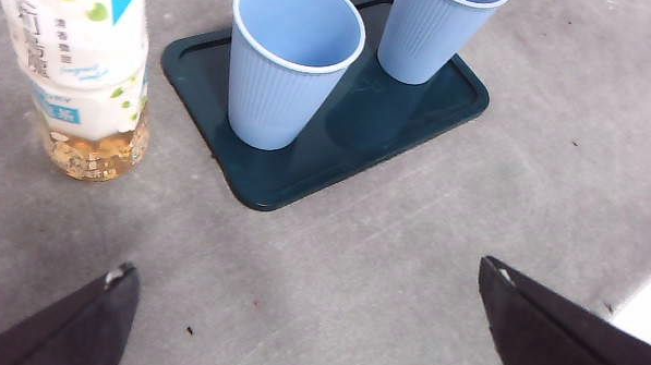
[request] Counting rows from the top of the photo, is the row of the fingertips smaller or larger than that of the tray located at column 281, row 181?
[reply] larger
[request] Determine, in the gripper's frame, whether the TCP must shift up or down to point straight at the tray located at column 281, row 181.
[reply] down
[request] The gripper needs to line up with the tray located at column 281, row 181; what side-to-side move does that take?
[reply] left 2.2 cm
